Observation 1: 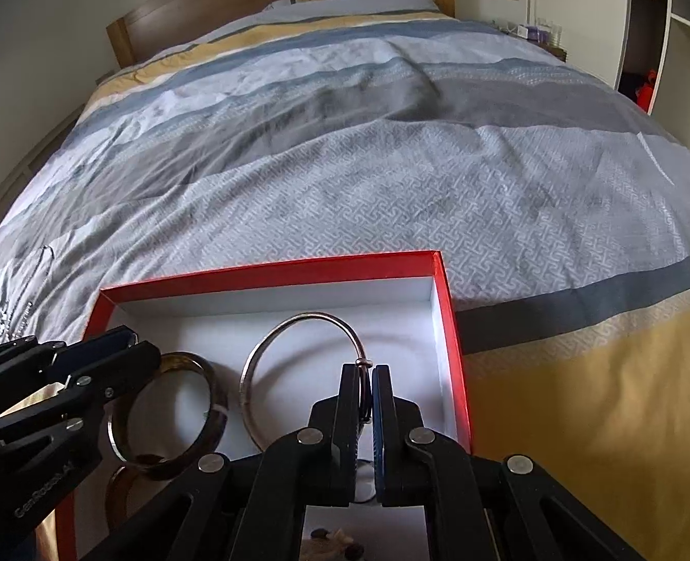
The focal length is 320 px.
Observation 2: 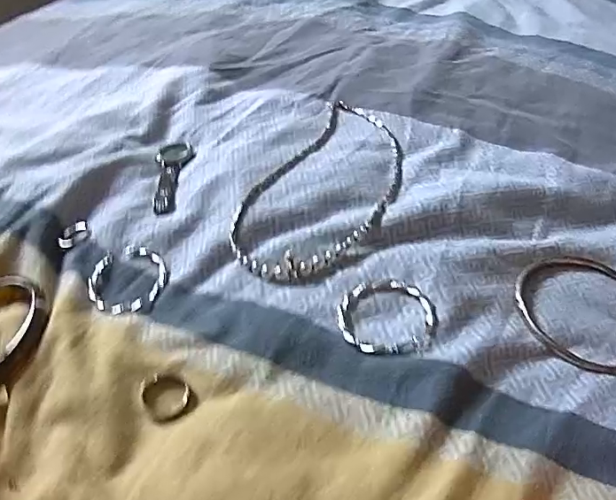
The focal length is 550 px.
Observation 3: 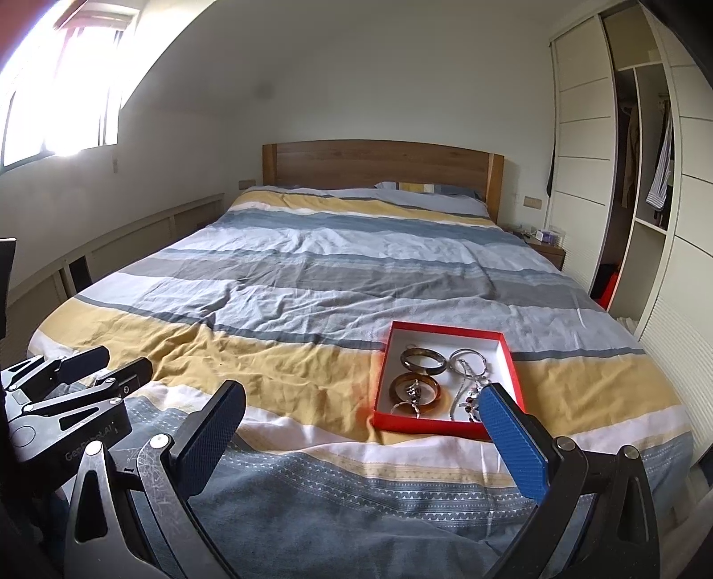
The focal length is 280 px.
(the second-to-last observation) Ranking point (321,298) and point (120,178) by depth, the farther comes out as point (120,178).
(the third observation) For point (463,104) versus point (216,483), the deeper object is point (463,104).
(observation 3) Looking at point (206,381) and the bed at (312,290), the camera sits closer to point (206,381).
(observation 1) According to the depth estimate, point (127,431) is 13.1 cm from the camera.
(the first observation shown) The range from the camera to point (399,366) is 14.1 cm.
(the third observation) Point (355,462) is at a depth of 26.7 cm.
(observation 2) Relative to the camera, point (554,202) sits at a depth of 27.3 cm.
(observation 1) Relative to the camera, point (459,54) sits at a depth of 42.7 cm.
